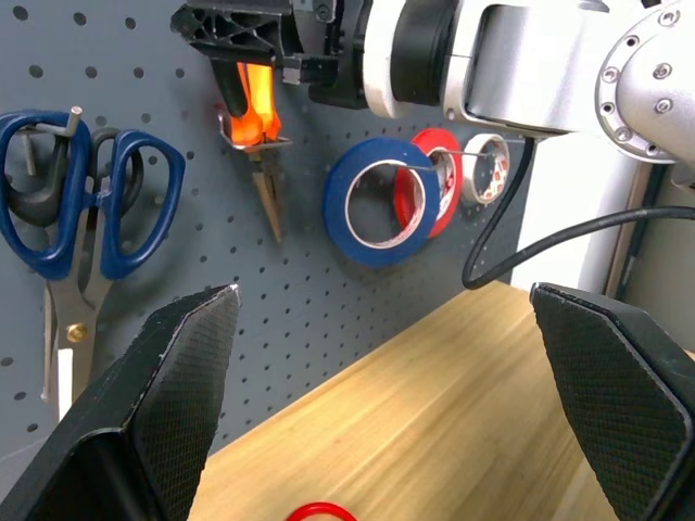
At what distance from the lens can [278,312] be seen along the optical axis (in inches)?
15.05

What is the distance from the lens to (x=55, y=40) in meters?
0.21

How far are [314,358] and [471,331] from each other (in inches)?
8.83

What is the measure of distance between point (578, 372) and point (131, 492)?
8.1cm

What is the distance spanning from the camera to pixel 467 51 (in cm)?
18.2

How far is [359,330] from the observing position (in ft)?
1.58

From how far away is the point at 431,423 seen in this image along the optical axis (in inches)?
16.11

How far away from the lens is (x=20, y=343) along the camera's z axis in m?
0.24

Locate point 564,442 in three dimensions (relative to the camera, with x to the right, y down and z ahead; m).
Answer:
(0.205, 0.169, 0.394)

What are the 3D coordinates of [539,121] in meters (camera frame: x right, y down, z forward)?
(0.083, -0.060, 0.180)

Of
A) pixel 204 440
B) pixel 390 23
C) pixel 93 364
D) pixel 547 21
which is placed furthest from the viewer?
pixel 93 364

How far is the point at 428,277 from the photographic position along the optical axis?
55.6cm

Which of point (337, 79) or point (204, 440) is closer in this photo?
point (204, 440)

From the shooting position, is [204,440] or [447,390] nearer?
[204,440]

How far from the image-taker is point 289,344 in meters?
0.41

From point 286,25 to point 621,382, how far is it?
0.18 m

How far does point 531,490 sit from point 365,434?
14.6cm

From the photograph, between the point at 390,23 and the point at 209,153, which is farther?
the point at 209,153

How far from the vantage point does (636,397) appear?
6.7 centimetres

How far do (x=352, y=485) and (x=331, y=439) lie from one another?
0.05 m

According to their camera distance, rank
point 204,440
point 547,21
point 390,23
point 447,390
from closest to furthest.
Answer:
1. point 204,440
2. point 547,21
3. point 390,23
4. point 447,390

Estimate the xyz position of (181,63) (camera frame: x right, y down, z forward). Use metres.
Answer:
(-0.097, -0.119, 0.253)

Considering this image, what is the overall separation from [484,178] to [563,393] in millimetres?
520
